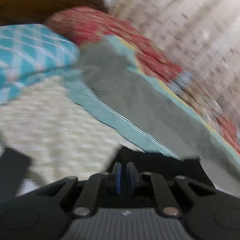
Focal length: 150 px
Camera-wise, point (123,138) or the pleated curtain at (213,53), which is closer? point (123,138)
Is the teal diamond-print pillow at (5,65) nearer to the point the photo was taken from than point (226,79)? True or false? true
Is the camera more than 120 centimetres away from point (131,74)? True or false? false
